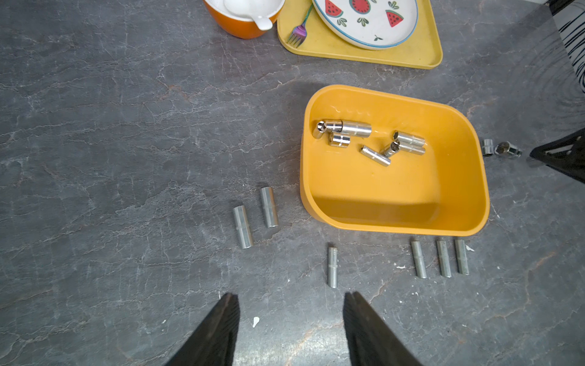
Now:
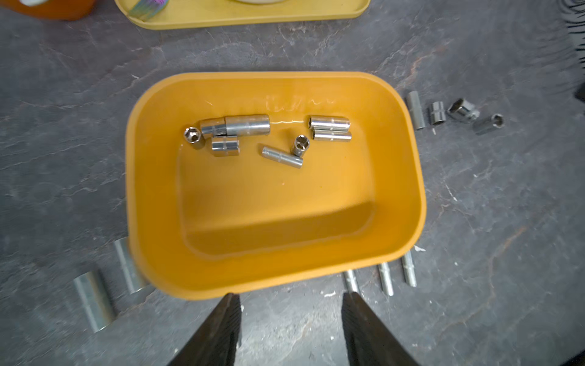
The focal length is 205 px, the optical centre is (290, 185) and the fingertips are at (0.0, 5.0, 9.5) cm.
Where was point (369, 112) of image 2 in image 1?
[441, 135]
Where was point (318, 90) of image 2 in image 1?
[408, 113]
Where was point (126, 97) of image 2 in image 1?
[272, 94]
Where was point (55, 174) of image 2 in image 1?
[224, 135]
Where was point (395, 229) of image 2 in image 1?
[461, 221]
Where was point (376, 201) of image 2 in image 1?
[441, 203]
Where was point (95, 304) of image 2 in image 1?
[245, 229]
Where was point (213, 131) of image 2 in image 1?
[333, 127]
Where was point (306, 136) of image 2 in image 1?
[396, 143]
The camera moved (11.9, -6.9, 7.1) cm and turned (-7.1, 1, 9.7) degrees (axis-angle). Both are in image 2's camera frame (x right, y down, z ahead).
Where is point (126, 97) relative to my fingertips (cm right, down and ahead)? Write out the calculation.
Same point in image 1: (272, 94)
Lens distortion: small
Corrected for the turn = (272, 94) rotated by (7.1, -1, -9.7) degrees = (249, 67)
Disparity in x = 249 - 126 = 123 px
Pixels from centre = 249 - 290 = -41 px
Depth = (focal length * move right - pixels from centre * move ahead) / disparity = (205 * 11.9 - (-41) * 7.1) / 123 = (2439.5 - (-291.1)) / 123 = 2730.6 / 123 = 22.2 cm
Right of the camera: about -17.9 cm
Down from the camera: about -8.9 cm
From the fingertips = (right, down, depth) - fingertips = (-17.9, -8.9, 22.2) - (0.0, 5.0, 9.5) = (-17.9, -13.9, 12.7) cm
If I closed now, would that point be between the fingertips? no
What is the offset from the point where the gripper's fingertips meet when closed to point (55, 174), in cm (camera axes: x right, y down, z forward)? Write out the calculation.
Same point in image 1: (224, 135)
Lens distortion: small
Corrected for the turn = (224, 135) rotated by (7.1, -1, -9.7) degrees = (208, 120)
Disparity in x = 208 - 55 = 153 px
Pixels from centre = 208 - 290 = -82 px
Depth = (focal length * move right - pixels from centre * move ahead) / disparity = (205 * 11.9 - (-82) * 7.1) / 153 = (2439.5 - (-582.2)) / 153 = 3021.7 / 153 = 19.7 cm
Right of the camera = (x - centre x) * depth / focal length = (55 - 290) * 19.7 / 205 = -22.6 cm
Down from the camera = (y - centre y) * depth / focal length = (174 - 185) * 19.7 / 205 = -1.1 cm
From the fingertips = (right, down, depth) - fingertips = (-22.6, -1.1, 19.7) - (0.0, 5.0, 9.5) = (-22.6, -6.1, 10.2) cm
If I closed now, would that point be between the fingertips? no
